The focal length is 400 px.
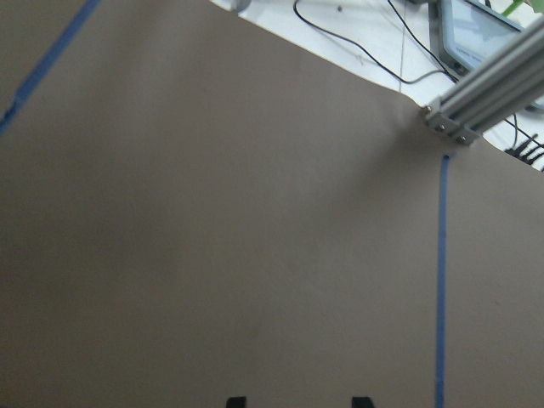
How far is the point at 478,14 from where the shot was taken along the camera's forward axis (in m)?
0.835

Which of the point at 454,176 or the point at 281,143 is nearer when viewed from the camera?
the point at 281,143

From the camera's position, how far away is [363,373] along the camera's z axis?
313 millimetres

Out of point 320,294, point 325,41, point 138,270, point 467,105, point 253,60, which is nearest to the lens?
point 138,270

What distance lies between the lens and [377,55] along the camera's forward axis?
66.3 cm

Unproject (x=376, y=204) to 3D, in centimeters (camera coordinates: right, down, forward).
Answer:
(10.3, -0.2, 38.9)

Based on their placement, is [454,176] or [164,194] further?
[454,176]

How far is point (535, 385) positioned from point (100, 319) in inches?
15.75

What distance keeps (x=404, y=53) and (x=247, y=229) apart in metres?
0.536

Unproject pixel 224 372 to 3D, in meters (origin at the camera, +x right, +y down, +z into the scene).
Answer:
(-0.033, 0.114, 0.272)

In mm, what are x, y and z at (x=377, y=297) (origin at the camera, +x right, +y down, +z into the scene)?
(92, 80, 347)

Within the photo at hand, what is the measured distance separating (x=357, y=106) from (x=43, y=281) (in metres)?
0.340

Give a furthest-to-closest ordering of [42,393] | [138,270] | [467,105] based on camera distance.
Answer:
[467,105], [138,270], [42,393]

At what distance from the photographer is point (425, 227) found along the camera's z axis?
403mm

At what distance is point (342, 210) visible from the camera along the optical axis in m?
0.369

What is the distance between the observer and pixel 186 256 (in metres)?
0.293

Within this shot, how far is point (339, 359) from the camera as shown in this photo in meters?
0.309

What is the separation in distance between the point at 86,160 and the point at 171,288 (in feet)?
0.374

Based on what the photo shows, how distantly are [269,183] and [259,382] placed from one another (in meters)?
0.161

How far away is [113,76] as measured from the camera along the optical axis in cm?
32.8

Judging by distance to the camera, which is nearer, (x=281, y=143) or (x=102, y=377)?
(x=102, y=377)

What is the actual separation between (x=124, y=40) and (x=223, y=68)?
3.56 inches

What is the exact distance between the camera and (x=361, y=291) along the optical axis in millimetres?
342
